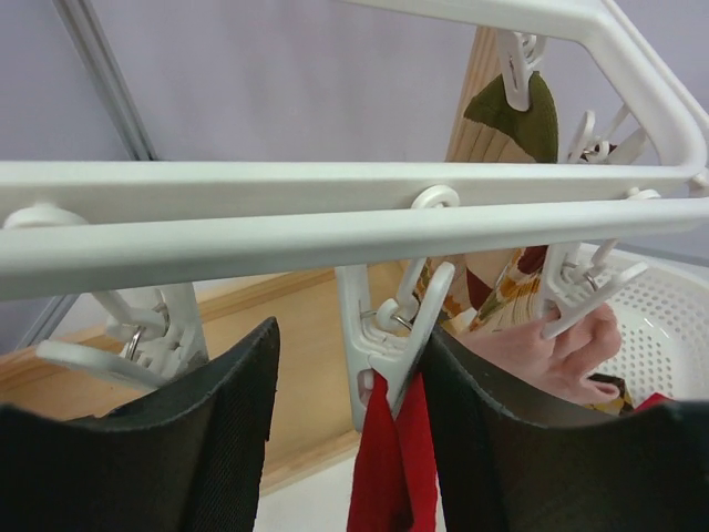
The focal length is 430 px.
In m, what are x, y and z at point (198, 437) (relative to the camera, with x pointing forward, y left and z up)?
(0.071, 0.025, -0.028)

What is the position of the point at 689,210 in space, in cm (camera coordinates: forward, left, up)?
(12.5, -9.9, 1.7)

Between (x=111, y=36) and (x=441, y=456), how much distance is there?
694mm

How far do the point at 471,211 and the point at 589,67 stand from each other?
19.60 inches

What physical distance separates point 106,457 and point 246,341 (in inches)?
2.85

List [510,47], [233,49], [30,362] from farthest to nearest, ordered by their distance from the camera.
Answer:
1. [233,49]
2. [30,362]
3. [510,47]

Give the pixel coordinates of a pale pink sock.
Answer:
[554, 355]

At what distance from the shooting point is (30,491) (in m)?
0.04

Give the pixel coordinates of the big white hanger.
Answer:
(332,227)

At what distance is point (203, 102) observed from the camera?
63.9 cm

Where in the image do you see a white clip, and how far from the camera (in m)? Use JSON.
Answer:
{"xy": [383, 333], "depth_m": 0.130}

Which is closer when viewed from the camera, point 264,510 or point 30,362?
point 264,510

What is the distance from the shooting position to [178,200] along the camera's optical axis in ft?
0.26

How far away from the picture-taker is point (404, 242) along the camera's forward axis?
9.1 centimetres

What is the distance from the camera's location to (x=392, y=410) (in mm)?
131

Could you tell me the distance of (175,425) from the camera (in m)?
0.06

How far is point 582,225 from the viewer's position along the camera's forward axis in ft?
0.36

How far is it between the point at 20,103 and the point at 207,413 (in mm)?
621

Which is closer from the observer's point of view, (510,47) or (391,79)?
(510,47)

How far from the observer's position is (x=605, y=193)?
0.411ft
